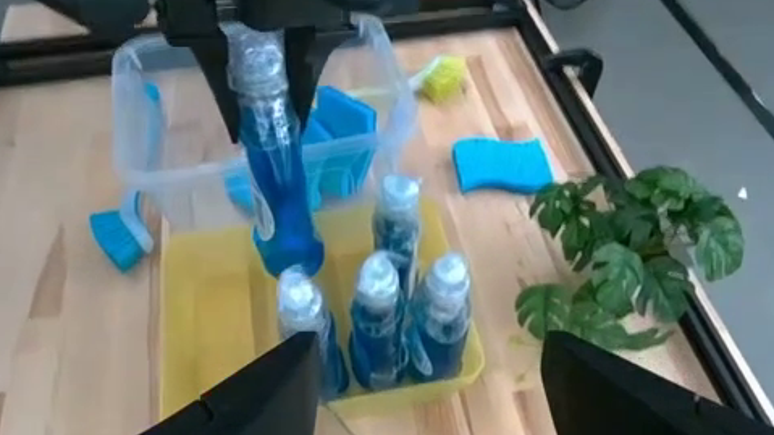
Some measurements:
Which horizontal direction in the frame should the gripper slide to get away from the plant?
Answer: Left
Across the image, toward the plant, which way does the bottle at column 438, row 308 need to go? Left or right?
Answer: Right
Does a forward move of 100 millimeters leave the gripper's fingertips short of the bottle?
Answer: Yes
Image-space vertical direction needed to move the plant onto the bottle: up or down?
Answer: Down
